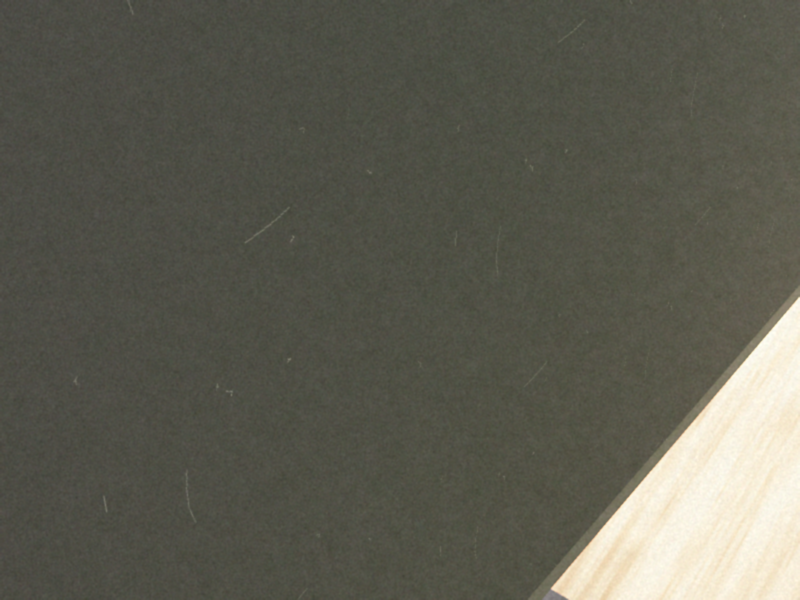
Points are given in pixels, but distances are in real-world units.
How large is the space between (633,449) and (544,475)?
73mm

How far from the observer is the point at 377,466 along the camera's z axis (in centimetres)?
27.0

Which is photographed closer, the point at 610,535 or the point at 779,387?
the point at 610,535

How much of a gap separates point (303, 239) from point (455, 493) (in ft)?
0.386

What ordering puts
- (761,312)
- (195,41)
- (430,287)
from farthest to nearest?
1. (761,312)
2. (430,287)
3. (195,41)

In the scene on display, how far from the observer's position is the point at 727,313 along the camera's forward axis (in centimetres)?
45.2

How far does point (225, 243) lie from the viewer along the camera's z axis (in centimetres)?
19.6

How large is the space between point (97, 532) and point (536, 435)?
0.167m

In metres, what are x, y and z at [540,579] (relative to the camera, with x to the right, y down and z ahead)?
(0.045, 0.089, 0.393)

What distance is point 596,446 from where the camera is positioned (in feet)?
1.272

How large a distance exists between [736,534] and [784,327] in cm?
16.3

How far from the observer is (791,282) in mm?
514

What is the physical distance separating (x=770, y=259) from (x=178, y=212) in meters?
0.337

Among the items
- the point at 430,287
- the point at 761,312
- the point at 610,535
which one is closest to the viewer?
the point at 430,287

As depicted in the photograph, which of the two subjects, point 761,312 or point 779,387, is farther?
point 779,387

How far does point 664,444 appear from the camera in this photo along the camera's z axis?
453 mm

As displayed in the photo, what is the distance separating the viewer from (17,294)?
164 millimetres

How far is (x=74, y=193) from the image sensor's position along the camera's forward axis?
0.544 feet

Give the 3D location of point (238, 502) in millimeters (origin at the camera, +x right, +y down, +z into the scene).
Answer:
(-30, 38, 229)

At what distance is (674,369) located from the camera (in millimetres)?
425

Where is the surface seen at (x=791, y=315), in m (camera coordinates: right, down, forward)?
(0.218, 0.009, 0.687)

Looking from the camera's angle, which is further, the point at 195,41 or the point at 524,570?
the point at 524,570

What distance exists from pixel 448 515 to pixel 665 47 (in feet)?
0.427
